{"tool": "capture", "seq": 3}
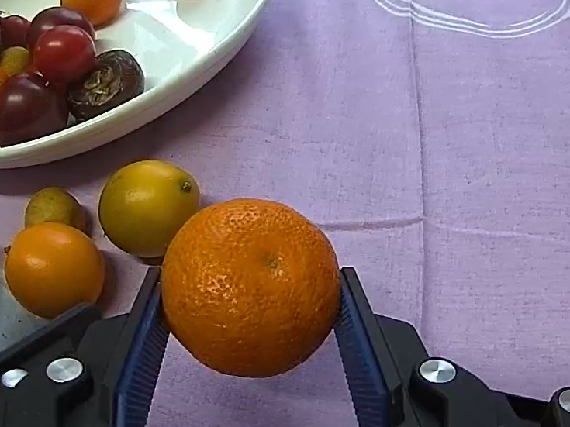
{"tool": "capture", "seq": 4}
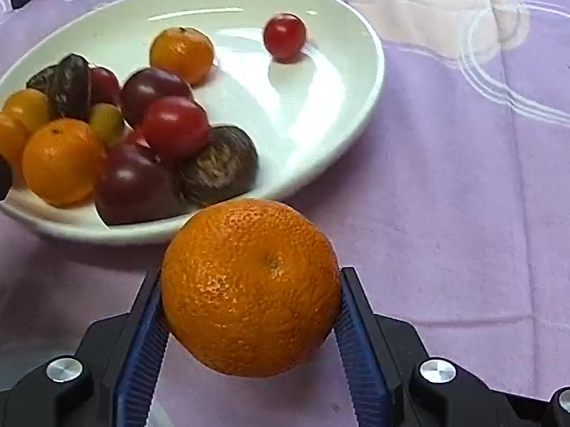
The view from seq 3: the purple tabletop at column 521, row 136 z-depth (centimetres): 19.1
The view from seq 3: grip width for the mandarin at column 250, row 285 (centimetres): 4.2
